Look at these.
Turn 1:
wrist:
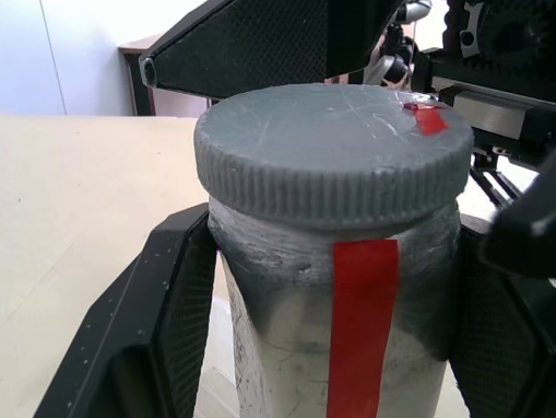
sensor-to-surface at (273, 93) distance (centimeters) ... 8.7
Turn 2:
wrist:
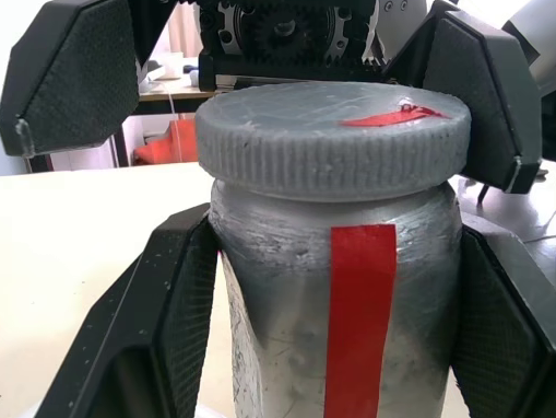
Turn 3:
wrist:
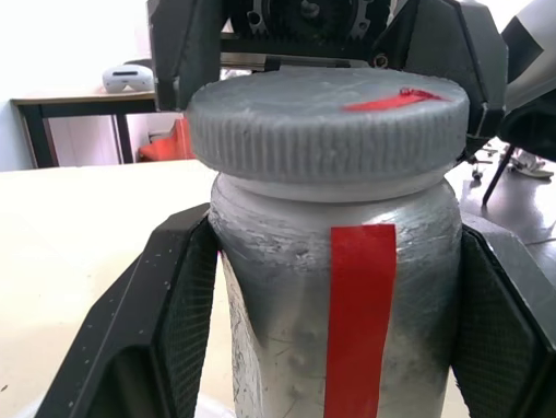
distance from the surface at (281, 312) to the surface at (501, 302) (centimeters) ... 3.5
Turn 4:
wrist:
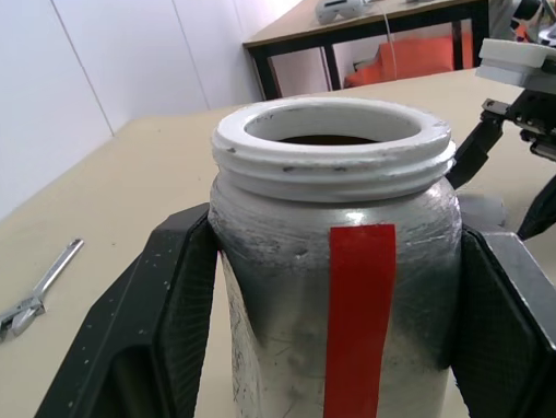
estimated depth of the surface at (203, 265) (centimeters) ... 8.5
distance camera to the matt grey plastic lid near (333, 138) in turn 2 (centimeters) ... 6.0
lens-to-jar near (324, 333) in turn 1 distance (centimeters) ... 7.0
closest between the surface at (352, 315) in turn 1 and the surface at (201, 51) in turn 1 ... surface at (352, 315) in turn 1
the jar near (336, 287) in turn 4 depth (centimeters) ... 6.7
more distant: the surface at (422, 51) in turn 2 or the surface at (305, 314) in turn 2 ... surface at (422, 51) in turn 2
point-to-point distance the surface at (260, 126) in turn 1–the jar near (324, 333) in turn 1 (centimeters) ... 3.6
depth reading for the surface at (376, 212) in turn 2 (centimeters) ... 6.6
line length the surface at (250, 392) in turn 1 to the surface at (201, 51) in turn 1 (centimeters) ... 7.3
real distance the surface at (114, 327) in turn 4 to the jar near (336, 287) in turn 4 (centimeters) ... 3.3
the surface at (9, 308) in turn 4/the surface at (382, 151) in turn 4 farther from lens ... surface at (9, 308) in turn 4
